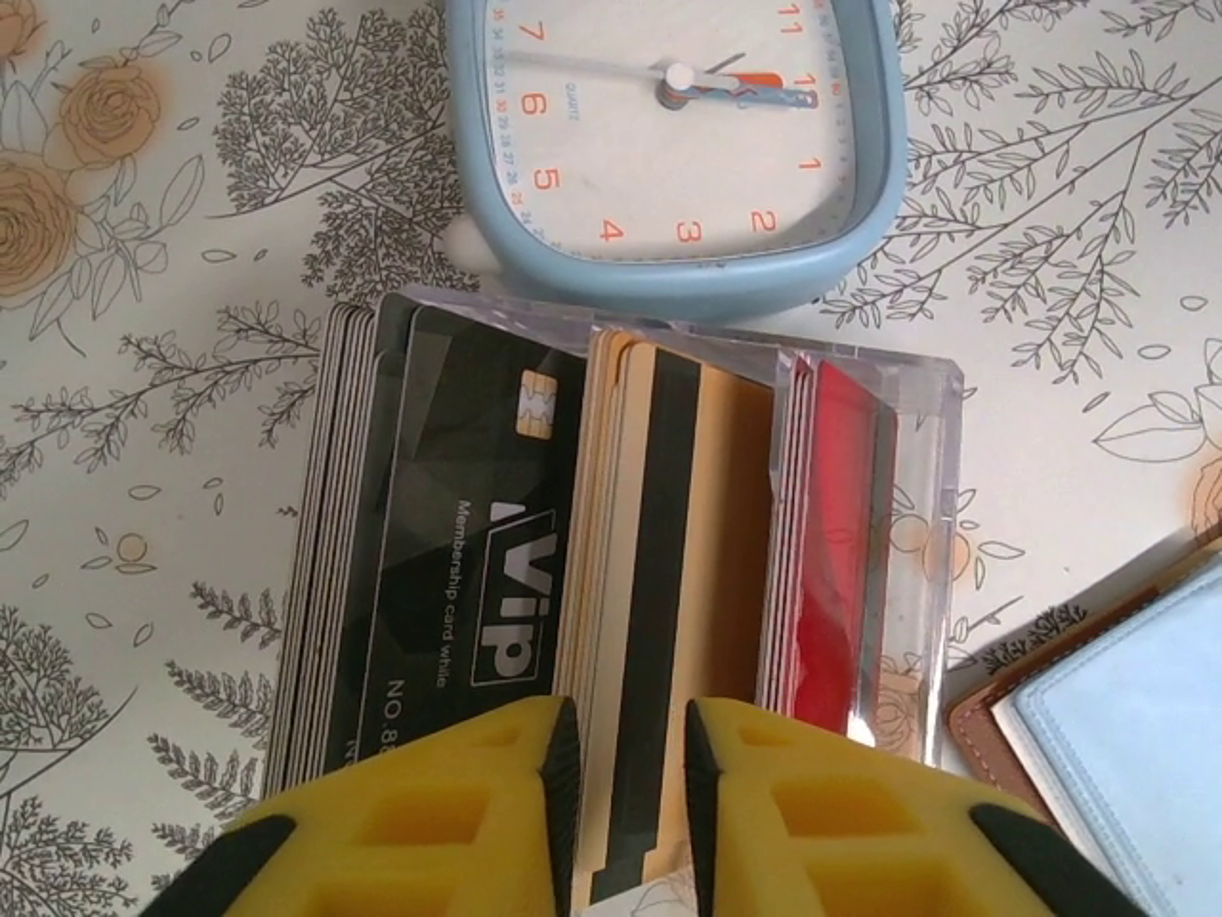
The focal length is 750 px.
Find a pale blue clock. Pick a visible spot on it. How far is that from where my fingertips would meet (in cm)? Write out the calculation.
Where the fingertips would meet: pixel (631, 732), depth ≈ 9.4 cm
Pale blue clock: pixel (673, 157), depth ≈ 15.4 cm
Forward = object depth - fingertip depth = 15.4 - 9.4 = 6.0 cm
Right of the fingertips ≈ 1.0 cm
Down from the fingertips ≈ -9.7 cm
Straight-line distance = √(forward² + right² + down²) = √(6.0² + 1.0² + (-9.7)²) = 11.4 cm
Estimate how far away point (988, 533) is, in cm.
17.6
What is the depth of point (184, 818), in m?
0.178
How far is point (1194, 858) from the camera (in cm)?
15.8
